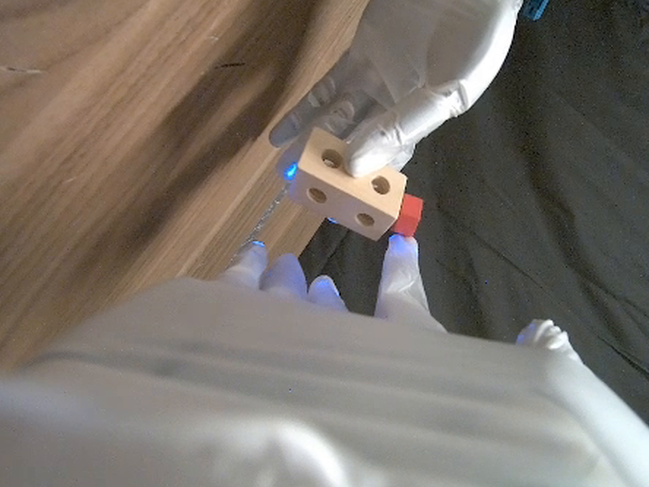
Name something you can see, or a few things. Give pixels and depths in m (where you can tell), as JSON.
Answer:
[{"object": "block", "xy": [351, 195], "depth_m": 0.182}, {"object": "red-headed screw", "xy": [405, 212]}]

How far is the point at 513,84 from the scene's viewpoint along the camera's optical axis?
0.746m

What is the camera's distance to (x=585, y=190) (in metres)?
0.686

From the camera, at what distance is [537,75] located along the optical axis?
2.451ft

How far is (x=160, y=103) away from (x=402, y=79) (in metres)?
0.149

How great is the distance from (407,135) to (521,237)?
62.2 cm

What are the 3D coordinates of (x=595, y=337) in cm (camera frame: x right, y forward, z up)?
(58.4, 62.3, -18.6)

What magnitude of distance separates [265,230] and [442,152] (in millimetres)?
478

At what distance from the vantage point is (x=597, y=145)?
0.704 metres

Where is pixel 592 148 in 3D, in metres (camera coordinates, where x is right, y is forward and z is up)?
(0.645, 0.704, 0.212)

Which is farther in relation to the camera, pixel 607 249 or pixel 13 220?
pixel 607 249

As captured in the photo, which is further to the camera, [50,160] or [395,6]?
[395,6]

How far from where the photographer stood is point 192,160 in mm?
248

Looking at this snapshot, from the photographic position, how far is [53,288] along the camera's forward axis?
0.212m

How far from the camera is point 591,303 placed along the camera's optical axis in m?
0.637

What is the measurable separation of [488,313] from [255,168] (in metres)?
0.556

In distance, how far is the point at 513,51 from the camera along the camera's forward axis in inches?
30.03
